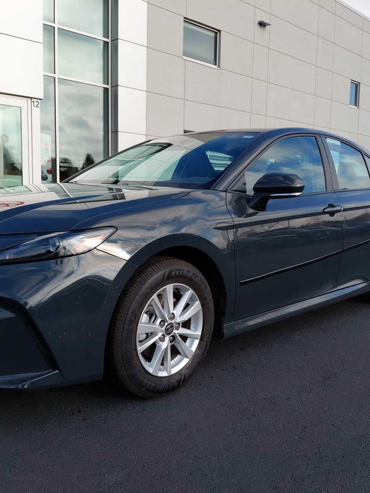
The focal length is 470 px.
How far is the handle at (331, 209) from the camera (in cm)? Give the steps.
Edge pixels: (324, 208), (341, 211)
True size ≈ 11.7 cm
Size in pixels = √((341 − 324)² + (211 − 208)²) = 17 px
Depth = focal length × true size / size in pixels = 470 × 11.7 / 17 = 323.5 cm
